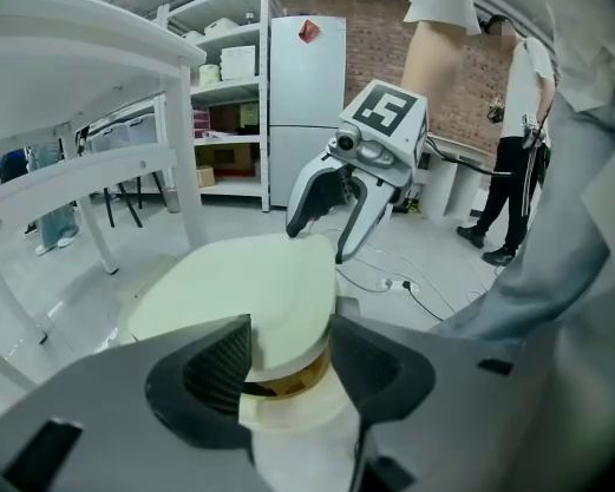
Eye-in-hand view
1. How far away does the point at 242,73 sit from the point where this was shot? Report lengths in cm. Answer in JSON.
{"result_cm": 87.9}
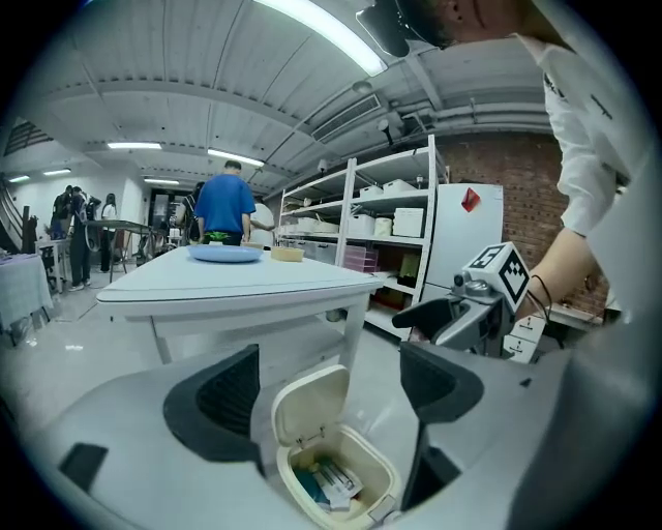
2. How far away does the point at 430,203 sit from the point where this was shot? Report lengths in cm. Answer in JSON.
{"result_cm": 110.5}
